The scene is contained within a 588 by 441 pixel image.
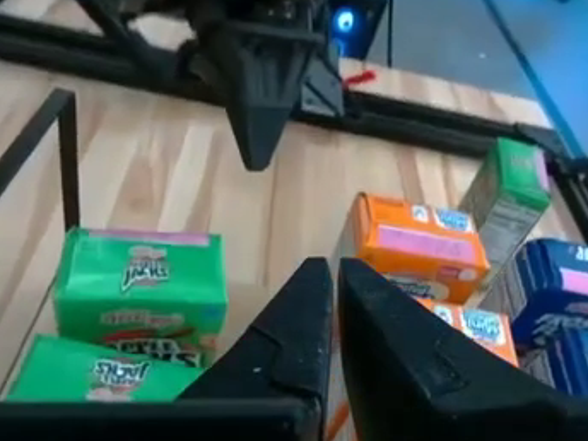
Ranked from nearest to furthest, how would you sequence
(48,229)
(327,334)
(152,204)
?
(327,334) → (48,229) → (152,204)

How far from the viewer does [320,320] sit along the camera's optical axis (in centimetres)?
7.8

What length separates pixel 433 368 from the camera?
0.214ft

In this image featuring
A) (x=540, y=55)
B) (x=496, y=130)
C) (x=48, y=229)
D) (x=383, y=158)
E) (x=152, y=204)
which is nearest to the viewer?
(x=48, y=229)

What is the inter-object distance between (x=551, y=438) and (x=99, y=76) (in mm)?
653

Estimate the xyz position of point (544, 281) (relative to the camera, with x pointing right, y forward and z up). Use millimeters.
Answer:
(138, 307, -33)

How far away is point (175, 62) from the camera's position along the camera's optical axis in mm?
644

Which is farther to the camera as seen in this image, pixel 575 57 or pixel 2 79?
pixel 575 57

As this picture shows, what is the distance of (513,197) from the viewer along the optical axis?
1.462 ft

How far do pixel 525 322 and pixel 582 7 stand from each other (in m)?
4.698

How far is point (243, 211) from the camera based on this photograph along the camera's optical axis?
52.7 centimetres

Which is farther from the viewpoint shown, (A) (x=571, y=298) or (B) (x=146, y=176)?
(B) (x=146, y=176)

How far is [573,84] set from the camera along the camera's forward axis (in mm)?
3087

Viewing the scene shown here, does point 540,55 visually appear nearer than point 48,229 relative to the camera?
No

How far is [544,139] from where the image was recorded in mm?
712

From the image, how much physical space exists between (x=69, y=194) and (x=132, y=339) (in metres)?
0.148

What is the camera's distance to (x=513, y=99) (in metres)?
0.824

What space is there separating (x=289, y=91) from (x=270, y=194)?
249mm

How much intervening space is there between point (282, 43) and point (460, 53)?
2975mm

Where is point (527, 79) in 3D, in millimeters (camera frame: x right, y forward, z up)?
(1259, 2961, 762)

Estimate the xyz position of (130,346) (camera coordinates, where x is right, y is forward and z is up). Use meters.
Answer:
(-0.075, 0.258, -0.058)

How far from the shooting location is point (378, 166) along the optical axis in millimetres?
628

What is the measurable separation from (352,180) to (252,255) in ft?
0.542
